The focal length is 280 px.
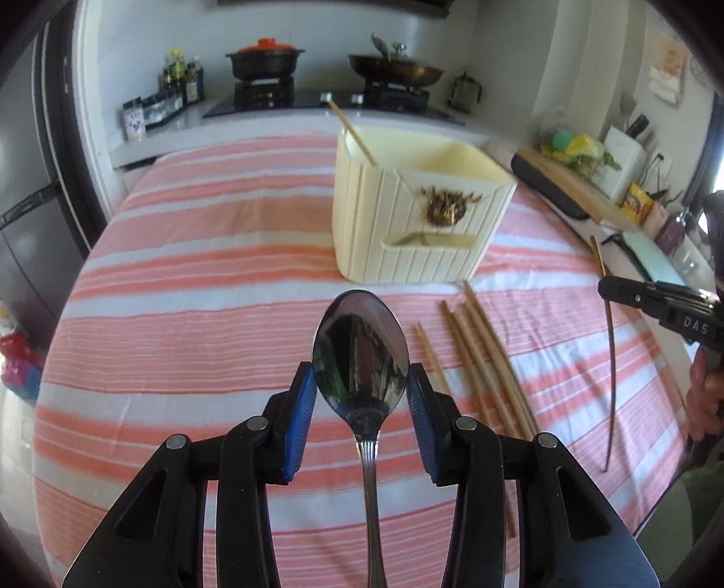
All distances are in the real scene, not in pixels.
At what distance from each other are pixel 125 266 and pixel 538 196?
79.6 cm

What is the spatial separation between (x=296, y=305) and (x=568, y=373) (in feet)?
0.97

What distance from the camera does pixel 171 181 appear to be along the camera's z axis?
1.274ft

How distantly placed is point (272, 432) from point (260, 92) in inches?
35.45

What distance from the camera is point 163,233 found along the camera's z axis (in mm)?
295

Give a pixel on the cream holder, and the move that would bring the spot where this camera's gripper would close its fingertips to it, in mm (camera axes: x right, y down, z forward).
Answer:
(407, 217), offset (40, -103, 93)

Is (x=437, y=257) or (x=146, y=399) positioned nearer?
(x=146, y=399)

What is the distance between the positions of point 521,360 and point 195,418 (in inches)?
11.63

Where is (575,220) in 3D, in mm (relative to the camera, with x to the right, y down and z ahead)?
(449, -165, 436)

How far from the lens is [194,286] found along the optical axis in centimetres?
24.9

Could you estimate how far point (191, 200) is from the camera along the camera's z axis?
1.138 ft

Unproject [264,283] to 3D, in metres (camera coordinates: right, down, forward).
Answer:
(-0.094, -0.015, 0.263)

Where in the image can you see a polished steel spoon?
(361,362)

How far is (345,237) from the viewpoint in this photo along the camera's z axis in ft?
0.82

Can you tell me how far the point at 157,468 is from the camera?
0.05m

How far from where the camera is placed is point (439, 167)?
310mm

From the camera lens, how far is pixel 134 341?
0.20 meters

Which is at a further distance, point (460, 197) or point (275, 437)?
point (460, 197)

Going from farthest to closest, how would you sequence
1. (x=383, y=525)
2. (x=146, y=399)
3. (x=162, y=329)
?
(x=162, y=329) → (x=146, y=399) → (x=383, y=525)
